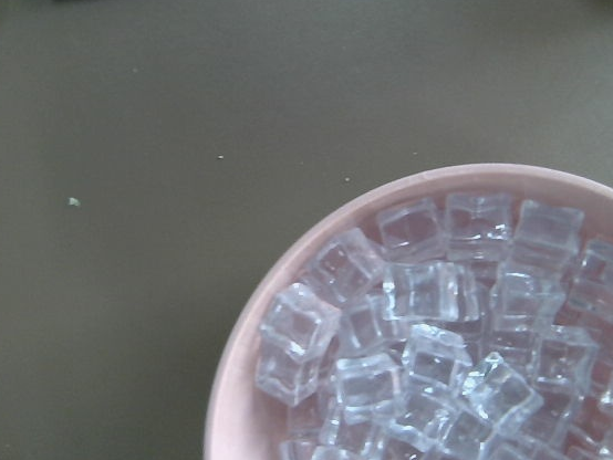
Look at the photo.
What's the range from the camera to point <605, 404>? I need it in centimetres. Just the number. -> 21.6
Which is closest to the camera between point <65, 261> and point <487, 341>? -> point <487, 341>
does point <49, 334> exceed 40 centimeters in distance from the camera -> No
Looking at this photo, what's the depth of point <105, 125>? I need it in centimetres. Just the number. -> 28.2
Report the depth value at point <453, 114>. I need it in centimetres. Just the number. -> 27.9
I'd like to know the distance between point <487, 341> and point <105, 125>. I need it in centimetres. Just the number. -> 22.4
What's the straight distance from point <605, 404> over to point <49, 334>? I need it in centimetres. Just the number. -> 27.4
